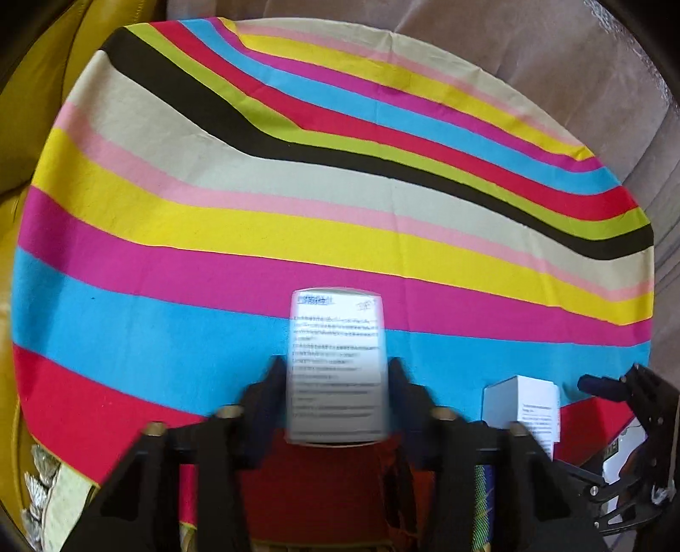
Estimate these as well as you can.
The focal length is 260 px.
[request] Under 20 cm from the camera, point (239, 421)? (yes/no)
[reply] Yes.
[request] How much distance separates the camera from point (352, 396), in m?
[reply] Its depth is about 0.098 m.
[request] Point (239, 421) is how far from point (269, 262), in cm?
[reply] Approximately 11.6 cm.
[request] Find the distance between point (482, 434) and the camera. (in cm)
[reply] Somewhere near 6.6 cm.
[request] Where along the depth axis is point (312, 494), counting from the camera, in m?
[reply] Point (312, 494) sits about 0.103 m away.
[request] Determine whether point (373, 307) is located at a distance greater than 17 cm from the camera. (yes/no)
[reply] No.
